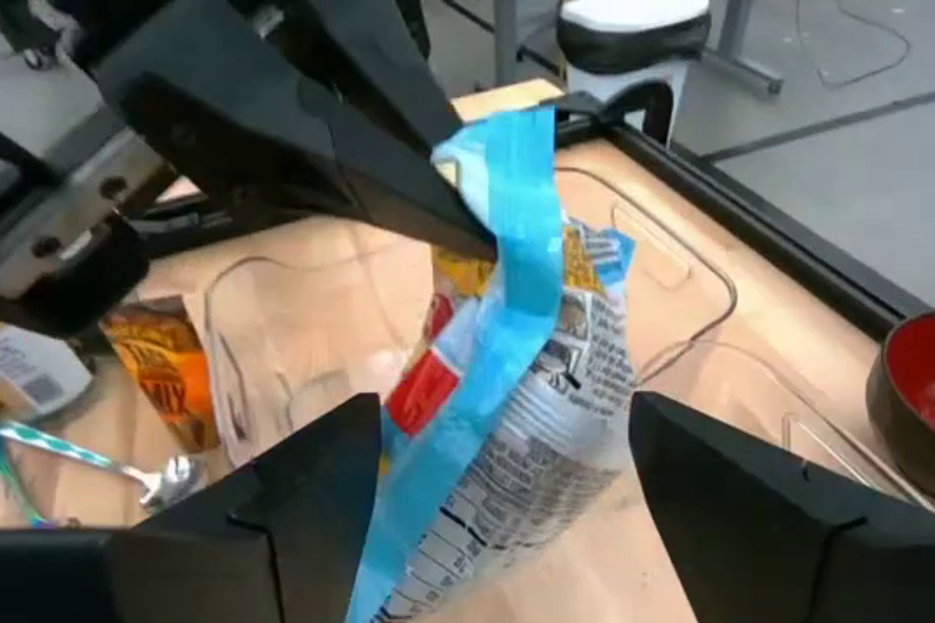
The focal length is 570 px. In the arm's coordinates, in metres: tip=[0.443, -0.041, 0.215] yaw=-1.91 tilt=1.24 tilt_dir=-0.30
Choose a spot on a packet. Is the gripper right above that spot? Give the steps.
Packet: pixel (538, 410)
Going straight down, the gripper lands at: (504, 413)
Gap right in the image ≈ 0.007 m
Gap up in the image ≈ -0.001 m
Image right, in the arm's axes = (cos(yaw), sin(yaw)) = (cos(-1.91), sin(-1.91)) = (-0.333, -0.943)
Image up, in the arm's axes = (-sin(yaw), cos(yaw)) = (0.943, -0.333)
Move = gap right × image right + gap up × image up = 0.007 × (-0.333, -0.943) + (-0.001) × (0.943, -0.333) = (-0.003, -0.006) m
Target = tip + move = (0.443, -0.041) + (-0.003, -0.006) = (0.440, -0.047) m
Length of the move = √((-0.003)² + (-0.006)²) = 0.007 m
Lined up (within 0.02 m)? 0.007 < 0.02, so yes
